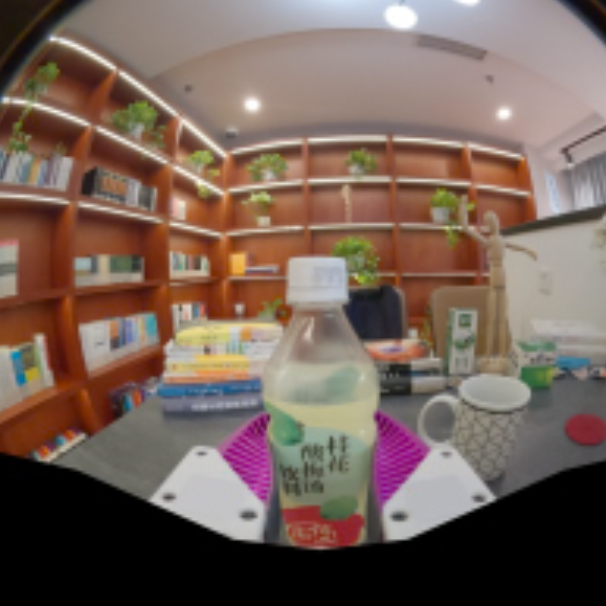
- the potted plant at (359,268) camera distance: 2.288m
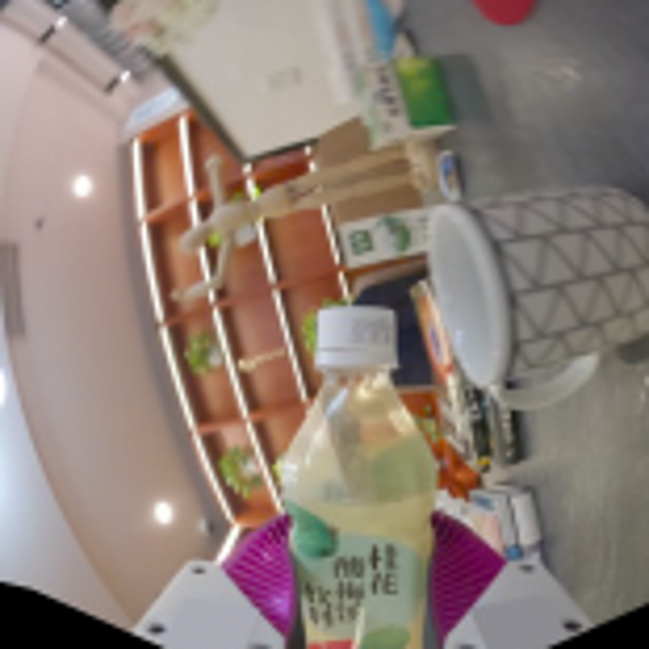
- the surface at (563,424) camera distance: 0.238m
